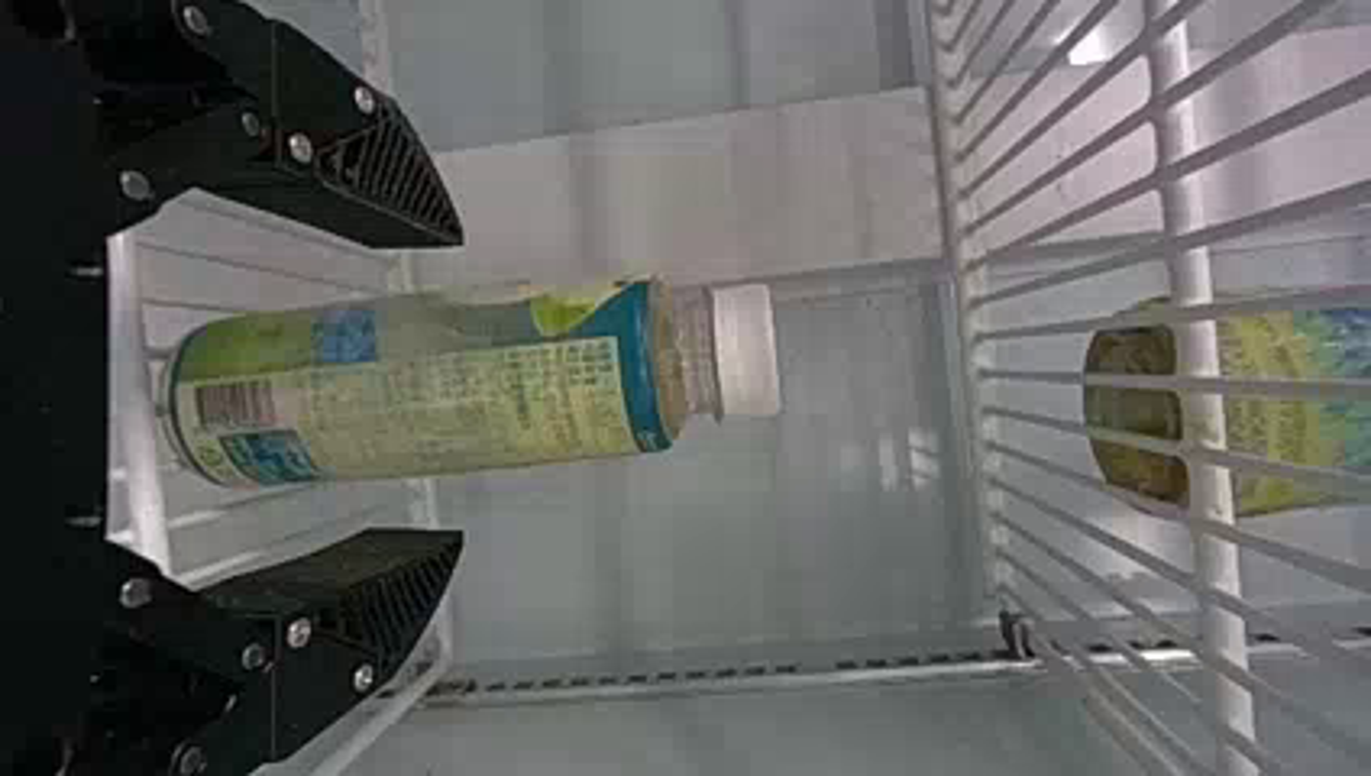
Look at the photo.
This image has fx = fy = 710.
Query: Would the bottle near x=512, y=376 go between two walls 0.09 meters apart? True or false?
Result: true
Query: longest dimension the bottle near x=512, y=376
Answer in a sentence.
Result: I'd say 0.177 meters.
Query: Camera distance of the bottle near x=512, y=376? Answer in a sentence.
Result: The bottle near x=512, y=376 sits about 0.194 meters away.
